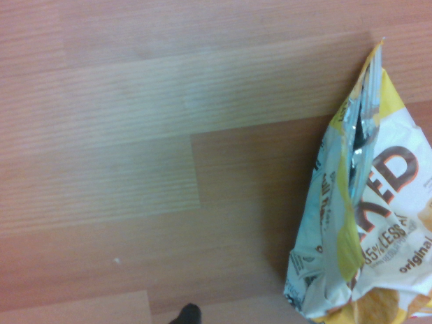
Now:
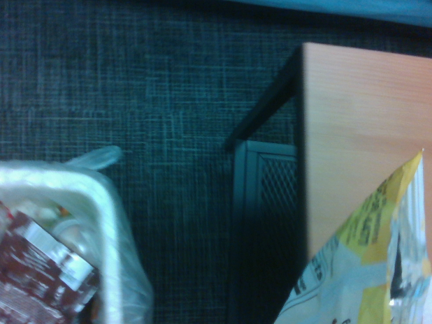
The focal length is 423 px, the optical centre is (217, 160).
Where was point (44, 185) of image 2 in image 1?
out of view
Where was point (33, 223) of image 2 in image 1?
out of view
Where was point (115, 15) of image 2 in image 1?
out of view
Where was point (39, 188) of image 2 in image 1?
out of view
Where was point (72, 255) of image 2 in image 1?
out of view
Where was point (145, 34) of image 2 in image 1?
out of view
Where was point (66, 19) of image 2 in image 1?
out of view
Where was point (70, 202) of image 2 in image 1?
out of view
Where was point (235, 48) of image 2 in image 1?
out of view
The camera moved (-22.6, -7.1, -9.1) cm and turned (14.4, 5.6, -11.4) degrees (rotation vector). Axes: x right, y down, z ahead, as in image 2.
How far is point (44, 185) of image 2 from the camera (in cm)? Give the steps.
Same point in image 1: out of view, so can't triangulate
Depth by eye ≈ 40.9 cm
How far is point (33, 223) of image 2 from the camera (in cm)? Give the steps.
Same point in image 1: out of view, so can't triangulate
Depth by eye ≈ 42.6 cm
